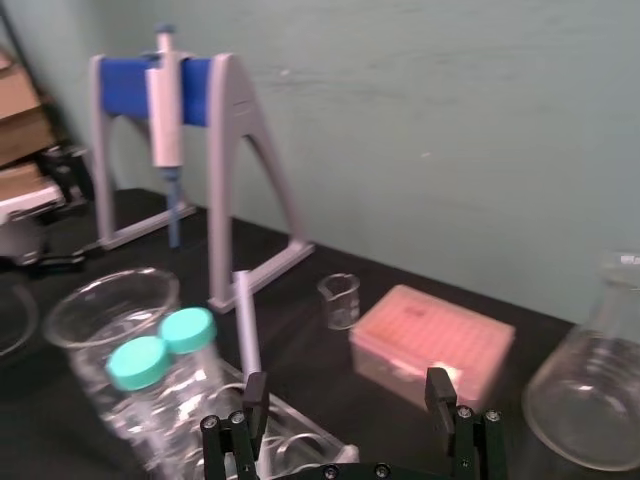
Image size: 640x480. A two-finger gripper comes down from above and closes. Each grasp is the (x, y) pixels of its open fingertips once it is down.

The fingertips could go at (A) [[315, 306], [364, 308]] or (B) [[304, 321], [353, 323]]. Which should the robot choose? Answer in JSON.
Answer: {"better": "A", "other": "slips"}

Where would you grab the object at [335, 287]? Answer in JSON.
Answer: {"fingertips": [[314, 308], [367, 304]]}

